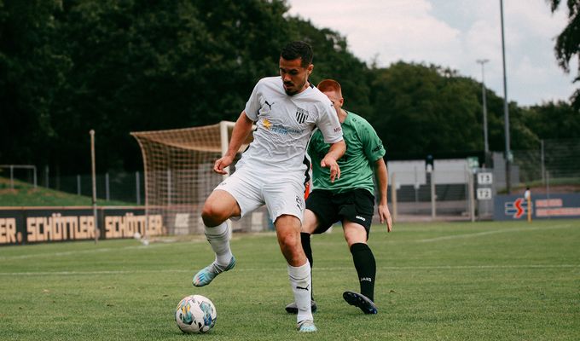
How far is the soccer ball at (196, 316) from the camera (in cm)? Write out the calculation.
Edge pixels: (175, 314), (216, 314)
Actual size ~ 30.1 cm
Size in pixels = 216 - 175 = 41 px
Focal length ~ 880 px
Distance = focal length * actual size / size in pixels = 880 * 30.1 / 41 = 646.0 cm
